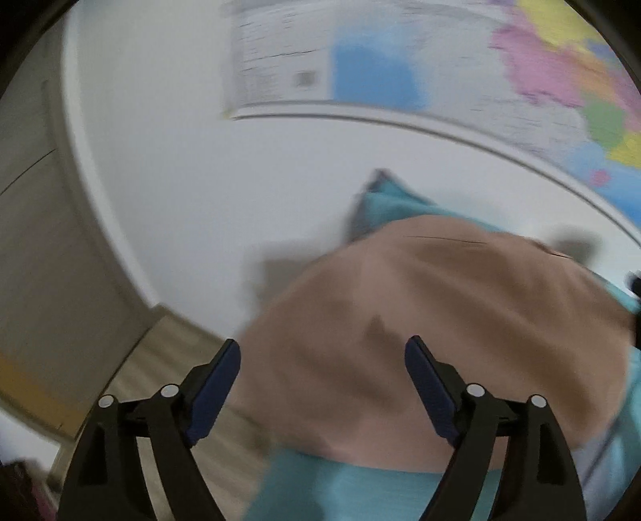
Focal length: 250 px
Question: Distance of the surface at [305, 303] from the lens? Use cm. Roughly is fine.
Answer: About 21cm.

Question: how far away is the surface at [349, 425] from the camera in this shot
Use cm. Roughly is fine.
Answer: I'd say 14cm.

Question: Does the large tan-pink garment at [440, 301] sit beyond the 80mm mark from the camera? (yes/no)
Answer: Yes.

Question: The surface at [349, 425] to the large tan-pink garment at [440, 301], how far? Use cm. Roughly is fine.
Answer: That's roughly 11cm.

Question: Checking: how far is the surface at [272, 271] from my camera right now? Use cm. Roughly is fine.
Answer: I'd say 50cm.

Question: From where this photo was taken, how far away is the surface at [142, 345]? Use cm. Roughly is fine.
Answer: Around 100cm.

